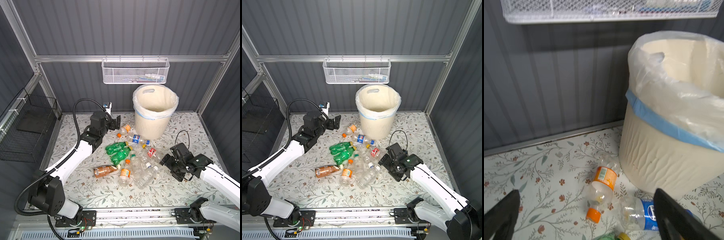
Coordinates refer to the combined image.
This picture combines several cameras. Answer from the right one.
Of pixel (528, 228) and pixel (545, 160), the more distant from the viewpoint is pixel (545, 160).
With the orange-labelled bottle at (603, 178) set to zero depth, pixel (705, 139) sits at -5.4 inches.
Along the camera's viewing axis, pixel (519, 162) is 15.5 inches out.
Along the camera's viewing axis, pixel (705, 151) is 8.7 inches out.
